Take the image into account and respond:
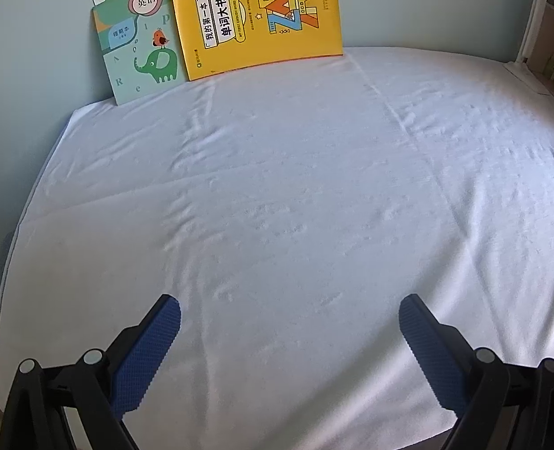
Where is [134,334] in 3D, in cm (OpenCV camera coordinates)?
(-5.2, 3.9, 8.4)

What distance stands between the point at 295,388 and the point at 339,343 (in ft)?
0.194

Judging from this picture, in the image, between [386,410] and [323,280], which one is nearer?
[386,410]

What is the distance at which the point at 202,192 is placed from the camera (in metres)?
0.336

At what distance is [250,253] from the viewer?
29.0cm

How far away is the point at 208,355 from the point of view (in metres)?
0.228

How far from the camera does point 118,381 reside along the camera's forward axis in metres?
0.065

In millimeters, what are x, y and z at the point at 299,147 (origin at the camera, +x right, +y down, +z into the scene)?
(29, -103, 353)

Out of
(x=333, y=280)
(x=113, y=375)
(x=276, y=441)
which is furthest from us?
(x=333, y=280)

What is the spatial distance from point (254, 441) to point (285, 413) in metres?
0.040

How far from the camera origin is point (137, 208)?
33.3cm

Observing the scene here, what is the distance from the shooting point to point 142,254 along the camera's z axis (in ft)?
0.960

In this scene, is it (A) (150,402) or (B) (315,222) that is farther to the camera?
(B) (315,222)

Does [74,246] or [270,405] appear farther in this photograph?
[74,246]

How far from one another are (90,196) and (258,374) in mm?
350

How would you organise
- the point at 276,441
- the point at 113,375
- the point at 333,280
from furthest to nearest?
the point at 333,280 → the point at 276,441 → the point at 113,375

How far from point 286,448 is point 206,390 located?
0.089 m

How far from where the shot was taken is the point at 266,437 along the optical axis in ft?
0.601

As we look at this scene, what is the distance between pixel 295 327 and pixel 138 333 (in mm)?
183

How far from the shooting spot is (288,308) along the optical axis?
257 mm

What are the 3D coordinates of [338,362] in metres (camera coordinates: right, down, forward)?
(0.055, 0.126, 0.224)

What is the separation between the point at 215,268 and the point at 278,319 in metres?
0.086

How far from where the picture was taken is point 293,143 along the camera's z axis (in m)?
0.357
